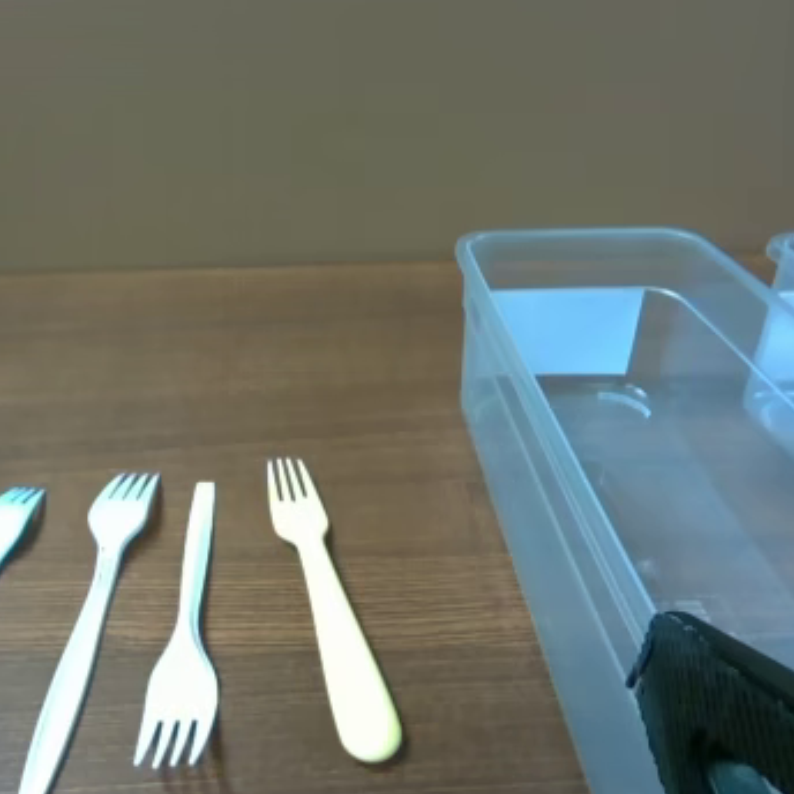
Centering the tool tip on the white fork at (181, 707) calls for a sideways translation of 0.041 metres to the left.
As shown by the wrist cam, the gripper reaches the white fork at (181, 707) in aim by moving down.
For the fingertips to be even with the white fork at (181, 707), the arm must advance 0.124 metres.
